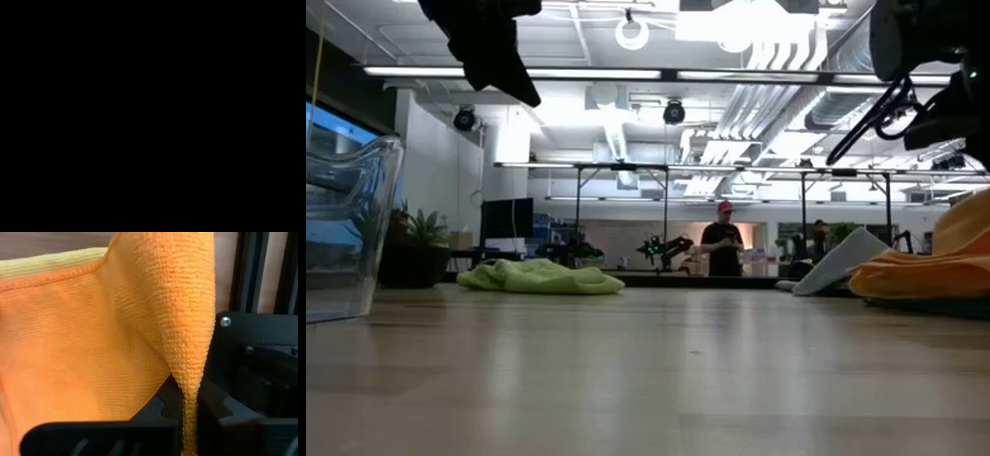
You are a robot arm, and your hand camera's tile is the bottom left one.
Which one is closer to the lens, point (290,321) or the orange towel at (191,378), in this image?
Going with the orange towel at (191,378).
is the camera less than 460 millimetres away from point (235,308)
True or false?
true
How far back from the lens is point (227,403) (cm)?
Roughly 6.5 centimetres from the viewpoint.
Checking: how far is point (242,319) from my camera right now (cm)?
Roughly 18.0 centimetres.
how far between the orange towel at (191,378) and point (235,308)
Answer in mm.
It's about 131 millimetres.
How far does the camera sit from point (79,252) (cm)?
Estimated at 16.1 centimetres.
